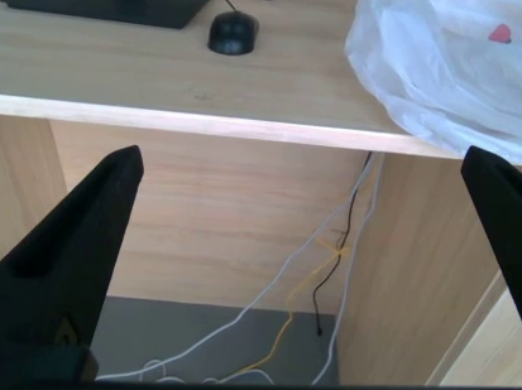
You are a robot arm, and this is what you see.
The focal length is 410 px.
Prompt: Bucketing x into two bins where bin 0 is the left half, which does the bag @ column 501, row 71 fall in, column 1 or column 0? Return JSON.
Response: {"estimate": "column 1"}

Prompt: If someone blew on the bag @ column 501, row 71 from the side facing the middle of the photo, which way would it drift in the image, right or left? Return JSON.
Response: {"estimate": "right"}

